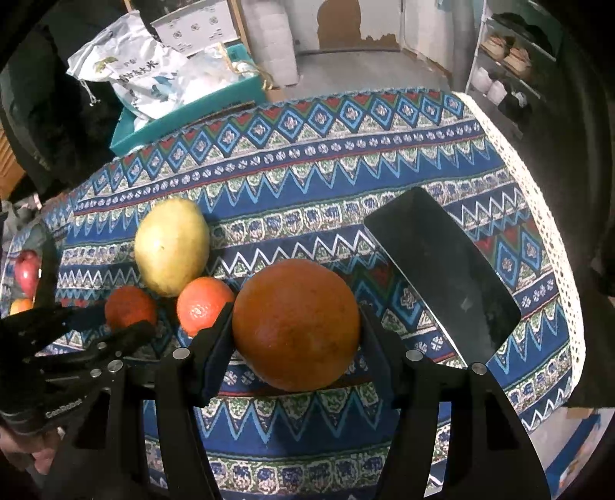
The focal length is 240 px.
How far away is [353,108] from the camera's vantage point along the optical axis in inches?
9.33

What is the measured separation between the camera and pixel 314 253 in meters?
0.198

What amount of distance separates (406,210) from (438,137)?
0.404ft

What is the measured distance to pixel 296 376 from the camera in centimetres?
8.6

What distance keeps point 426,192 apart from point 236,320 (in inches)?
7.63

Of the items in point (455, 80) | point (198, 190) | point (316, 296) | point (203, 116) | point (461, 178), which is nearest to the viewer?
point (316, 296)

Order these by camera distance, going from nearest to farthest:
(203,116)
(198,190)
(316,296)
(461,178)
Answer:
(316,296) → (461,178) → (198,190) → (203,116)

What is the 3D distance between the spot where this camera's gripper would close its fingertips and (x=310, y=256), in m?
0.075

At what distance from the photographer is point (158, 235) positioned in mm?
154

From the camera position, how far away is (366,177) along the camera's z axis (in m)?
0.219

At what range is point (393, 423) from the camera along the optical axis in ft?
0.399

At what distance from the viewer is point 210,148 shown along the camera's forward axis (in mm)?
250

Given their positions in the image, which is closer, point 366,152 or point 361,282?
point 361,282

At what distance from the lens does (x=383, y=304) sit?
0.170 metres

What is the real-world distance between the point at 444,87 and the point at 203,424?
1519 millimetres

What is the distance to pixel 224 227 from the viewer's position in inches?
8.66

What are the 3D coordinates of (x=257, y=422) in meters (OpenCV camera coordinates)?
(-0.028, 0.122, 0.133)

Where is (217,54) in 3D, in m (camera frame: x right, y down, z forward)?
(-0.145, -0.351, 0.304)

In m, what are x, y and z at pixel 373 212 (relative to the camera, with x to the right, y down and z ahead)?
(0.065, -0.031, 0.194)

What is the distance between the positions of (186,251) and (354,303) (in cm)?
12.4

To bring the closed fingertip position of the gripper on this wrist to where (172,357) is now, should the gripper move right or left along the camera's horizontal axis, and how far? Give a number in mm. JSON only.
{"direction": "left", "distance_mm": 46}

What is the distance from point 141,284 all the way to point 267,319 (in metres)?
0.187

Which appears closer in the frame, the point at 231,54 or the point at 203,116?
the point at 203,116

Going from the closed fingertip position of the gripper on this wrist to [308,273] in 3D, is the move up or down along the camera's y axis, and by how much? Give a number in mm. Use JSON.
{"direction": "up", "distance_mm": 26}

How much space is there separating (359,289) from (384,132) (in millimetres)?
179

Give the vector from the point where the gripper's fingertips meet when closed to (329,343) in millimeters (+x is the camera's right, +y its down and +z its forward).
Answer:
(11, 0, -44)

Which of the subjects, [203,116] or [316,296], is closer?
[316,296]
